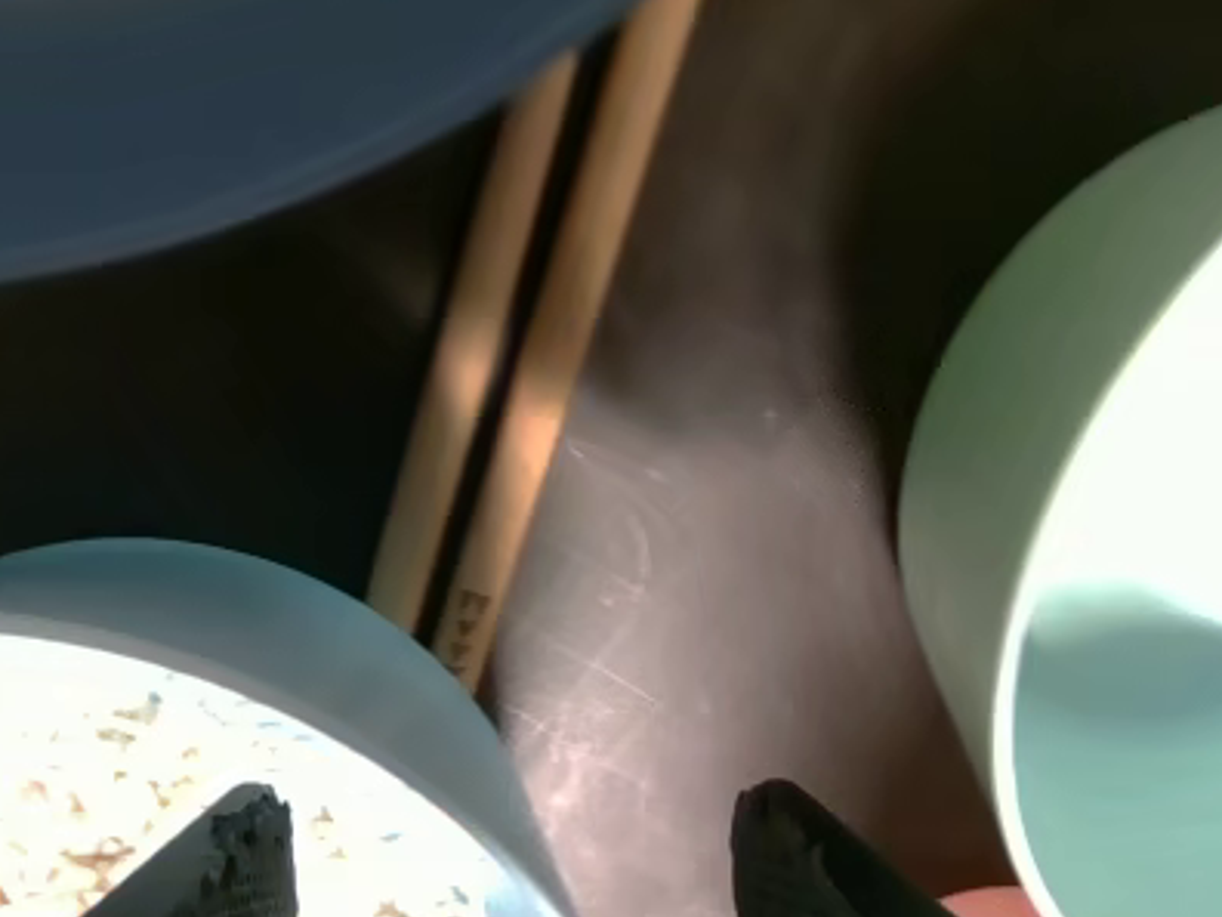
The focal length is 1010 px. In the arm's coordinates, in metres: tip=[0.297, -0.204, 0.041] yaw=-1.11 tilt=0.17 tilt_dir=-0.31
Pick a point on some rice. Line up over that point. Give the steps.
Rice: pixel (54, 782)
Going straight down, the gripper lands at: (456, 610)
Gap right in the image: about -0.056 m
Gap up in the image: about -0.021 m
Image right, in the arm's axes = (cos(yaw), sin(yaw)) = (cos(-1.11), sin(-1.11)) = (0.445, -0.896)
Image up, in the arm's axes = (-sin(yaw), cos(yaw)) = (0.896, 0.445)
Move = gap right * image right + gap up * image up = -0.056 * (0.445, -0.896) + (-0.021) * (0.896, 0.445) = (-0.044, 0.041) m
Goal = tip + move = (0.297, -0.204) + (-0.044, 0.041) = (0.253, -0.163) m
Length of the move = sqrt((-0.044)^2 + 0.041^2) = 0.060 m
Lined up before the move (within 0.02 m)? 0.060 >= 0.02, so no
